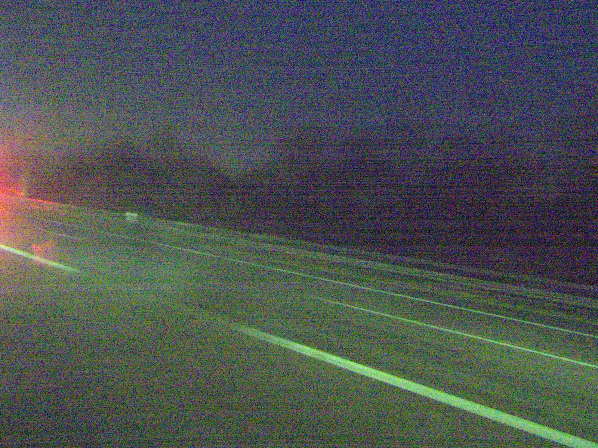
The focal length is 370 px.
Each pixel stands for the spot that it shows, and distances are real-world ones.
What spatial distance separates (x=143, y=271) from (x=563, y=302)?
44.0ft

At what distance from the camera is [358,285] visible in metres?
13.0

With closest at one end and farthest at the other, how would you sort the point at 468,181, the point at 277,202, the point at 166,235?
the point at 468,181 → the point at 166,235 → the point at 277,202

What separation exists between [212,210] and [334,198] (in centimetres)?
992

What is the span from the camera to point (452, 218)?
2275 centimetres

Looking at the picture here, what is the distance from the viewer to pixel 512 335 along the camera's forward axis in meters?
7.71

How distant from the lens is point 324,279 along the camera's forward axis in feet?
44.1

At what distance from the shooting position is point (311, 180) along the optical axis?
2778 centimetres

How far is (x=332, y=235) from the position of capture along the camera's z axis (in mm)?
24808

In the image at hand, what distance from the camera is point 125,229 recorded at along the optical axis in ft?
86.7

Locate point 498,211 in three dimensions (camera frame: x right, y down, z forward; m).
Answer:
(10.25, -0.61, 18.68)

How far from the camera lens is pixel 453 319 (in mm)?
8572

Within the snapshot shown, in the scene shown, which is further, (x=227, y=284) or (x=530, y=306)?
(x=530, y=306)

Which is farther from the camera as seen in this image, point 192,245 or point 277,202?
point 277,202

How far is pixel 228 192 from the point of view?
1244 inches

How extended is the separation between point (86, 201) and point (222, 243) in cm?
2621

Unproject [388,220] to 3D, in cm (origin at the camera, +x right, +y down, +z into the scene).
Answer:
(576, -21, 2359)

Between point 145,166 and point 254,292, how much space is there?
29190mm

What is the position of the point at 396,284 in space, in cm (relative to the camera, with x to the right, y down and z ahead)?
(404, 243, 1513)

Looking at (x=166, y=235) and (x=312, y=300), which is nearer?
(x=312, y=300)

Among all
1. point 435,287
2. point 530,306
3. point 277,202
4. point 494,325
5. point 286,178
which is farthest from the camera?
point 277,202

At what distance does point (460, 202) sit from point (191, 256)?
1549cm

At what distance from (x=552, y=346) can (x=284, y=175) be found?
21.0 m
